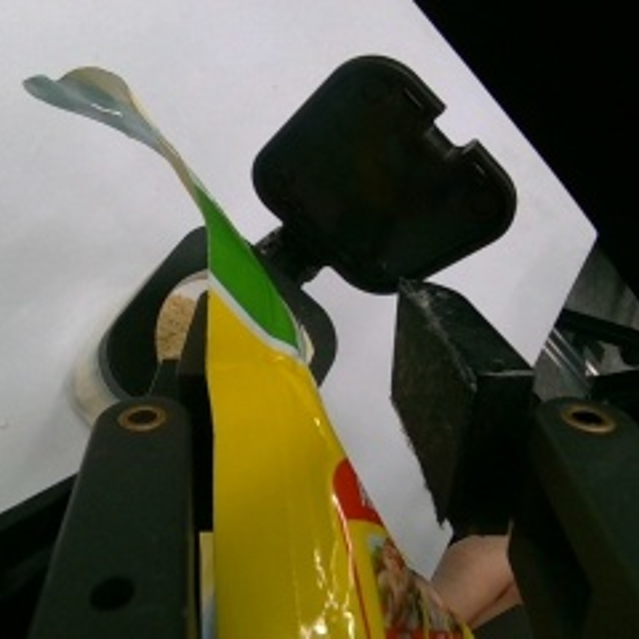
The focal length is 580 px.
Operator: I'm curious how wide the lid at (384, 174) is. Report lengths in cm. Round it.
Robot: 7
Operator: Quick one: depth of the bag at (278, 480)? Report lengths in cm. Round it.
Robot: 7
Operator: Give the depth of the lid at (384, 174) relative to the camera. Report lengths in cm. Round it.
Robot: 19
